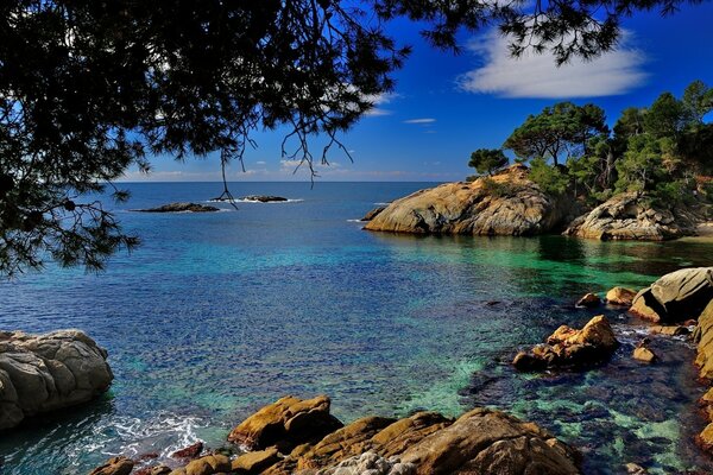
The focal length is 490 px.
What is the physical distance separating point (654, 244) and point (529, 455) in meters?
51.7

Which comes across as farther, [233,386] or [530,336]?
[530,336]

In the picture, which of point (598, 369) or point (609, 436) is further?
point (598, 369)

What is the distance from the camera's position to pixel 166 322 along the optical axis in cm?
2442

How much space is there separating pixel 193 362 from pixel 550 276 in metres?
26.8

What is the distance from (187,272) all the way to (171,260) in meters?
6.71

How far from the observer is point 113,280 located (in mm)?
34375

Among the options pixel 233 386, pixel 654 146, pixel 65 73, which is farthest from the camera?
pixel 654 146

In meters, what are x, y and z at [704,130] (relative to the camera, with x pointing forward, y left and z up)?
(63.66, -45.34, 14.03)

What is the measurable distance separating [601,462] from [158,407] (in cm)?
1232

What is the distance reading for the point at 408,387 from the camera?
53.6ft

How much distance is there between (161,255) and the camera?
46812 millimetres

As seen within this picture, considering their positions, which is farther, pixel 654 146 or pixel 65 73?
pixel 654 146

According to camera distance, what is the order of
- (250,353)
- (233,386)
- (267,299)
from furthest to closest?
(267,299) > (250,353) > (233,386)

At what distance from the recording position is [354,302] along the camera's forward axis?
2848cm

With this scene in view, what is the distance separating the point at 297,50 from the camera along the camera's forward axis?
6.99 metres

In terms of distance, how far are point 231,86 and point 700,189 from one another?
74.4 m

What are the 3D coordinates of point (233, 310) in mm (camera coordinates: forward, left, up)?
(26781, 6750, -4011)

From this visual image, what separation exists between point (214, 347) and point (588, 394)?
14322 millimetres

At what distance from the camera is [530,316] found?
25.0m

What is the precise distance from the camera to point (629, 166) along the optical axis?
58.3 m

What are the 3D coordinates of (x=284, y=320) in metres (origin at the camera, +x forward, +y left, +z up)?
(24.83, 3.66, -4.20)

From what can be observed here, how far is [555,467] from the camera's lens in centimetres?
810
